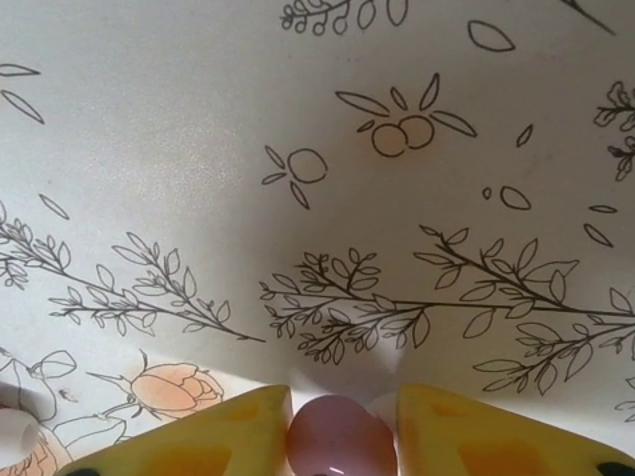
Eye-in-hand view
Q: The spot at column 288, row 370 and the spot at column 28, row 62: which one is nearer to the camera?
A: spot at column 28, row 62
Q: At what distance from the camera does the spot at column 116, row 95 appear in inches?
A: 3.0
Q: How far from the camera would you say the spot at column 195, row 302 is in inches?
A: 3.7
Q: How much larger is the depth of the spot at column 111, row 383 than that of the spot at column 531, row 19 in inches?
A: 1.8
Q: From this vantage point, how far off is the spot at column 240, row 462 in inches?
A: 2.7
